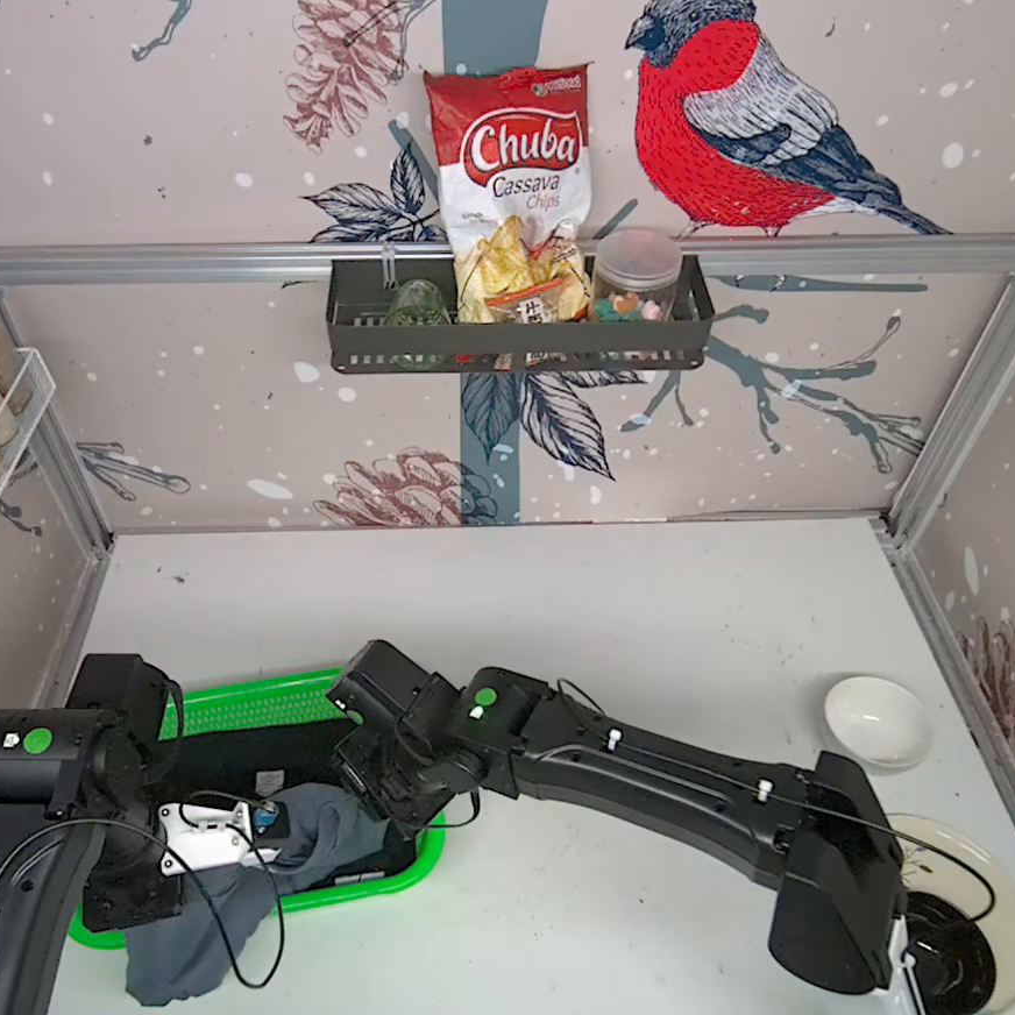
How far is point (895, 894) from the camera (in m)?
0.53
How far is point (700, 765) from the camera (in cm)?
52.4
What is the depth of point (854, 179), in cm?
92.0
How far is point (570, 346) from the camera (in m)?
0.91
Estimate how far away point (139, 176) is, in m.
0.90
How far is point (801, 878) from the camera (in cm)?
46.2
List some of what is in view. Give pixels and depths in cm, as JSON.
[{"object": "clear lidded candy jar", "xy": [636, 269], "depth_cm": 83.3}, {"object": "green object in shelf", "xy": [418, 307], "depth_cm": 96.2}, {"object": "Chuba cassava chips bag", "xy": [512, 146], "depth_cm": 79.8}]
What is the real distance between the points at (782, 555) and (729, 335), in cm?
33.2
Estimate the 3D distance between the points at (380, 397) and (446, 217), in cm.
33.9
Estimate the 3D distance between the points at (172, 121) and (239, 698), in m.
0.61
